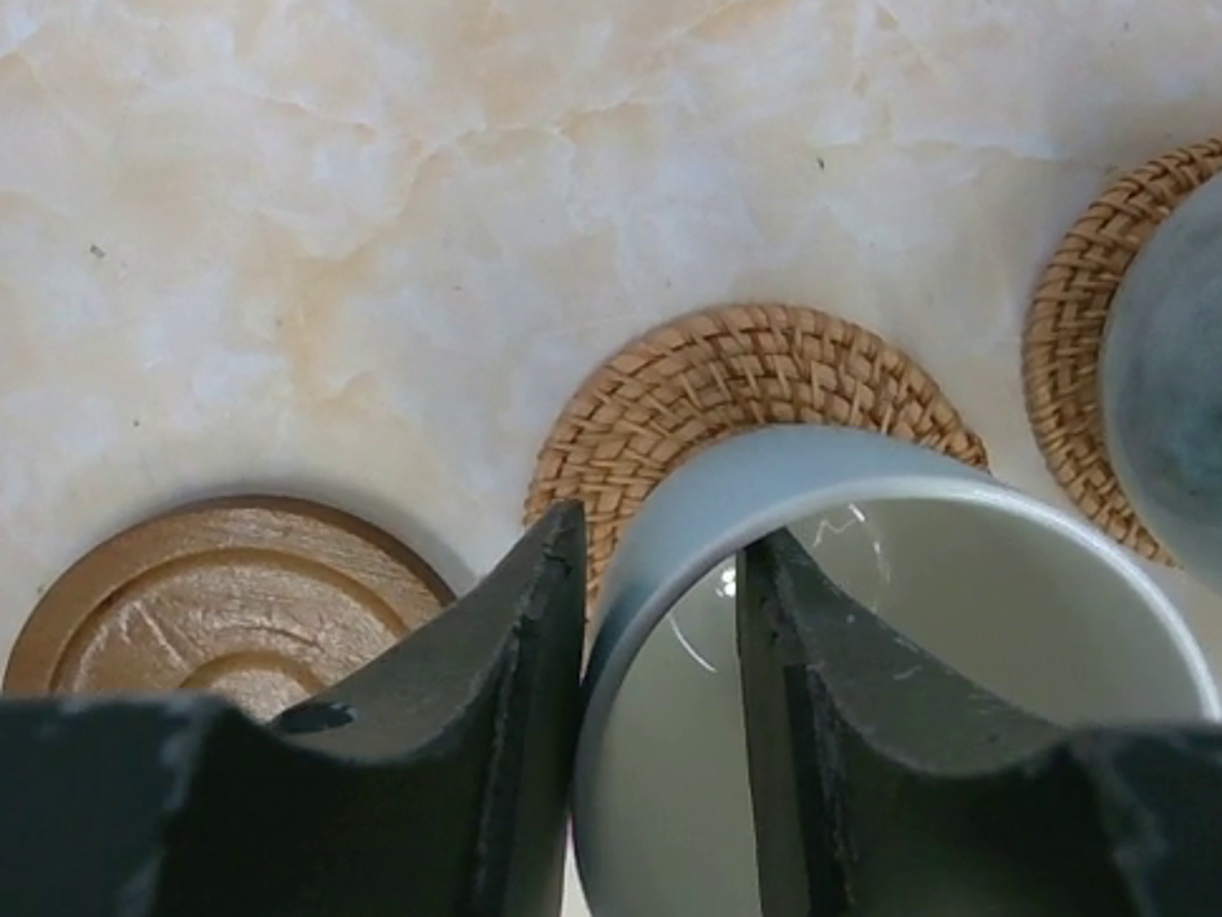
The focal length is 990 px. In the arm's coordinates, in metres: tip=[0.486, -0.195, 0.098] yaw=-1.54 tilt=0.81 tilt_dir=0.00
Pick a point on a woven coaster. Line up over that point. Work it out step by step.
Woven coaster: at (731, 369)
Going straight down, the gripper lands at: (664, 533)
Offset right in the image ≈ 0.016 m
Offset up in the image ≈ 0.024 m
Image right, in the arm's axes = (cos(yaw), sin(yaw)) = (cos(-1.54), sin(-1.54)) = (0.031, -1.000)
Image up, in the arm's axes = (-sin(yaw), cos(yaw)) = (1.000, 0.031)
Move = offset right × image right + offset up × image up = 0.016 × (0.031, -1.000) + 0.024 × (1.000, 0.031) = (0.024, -0.015) m
Goal = tip + move = (0.486, -0.195) + (0.024, -0.015) = (0.510, -0.210) m
Distance to move = √(0.024² + (-0.015)²) = 0.028 m
Already lined up (within 0.02 m)? 0.028 ≥ 0.02, so no
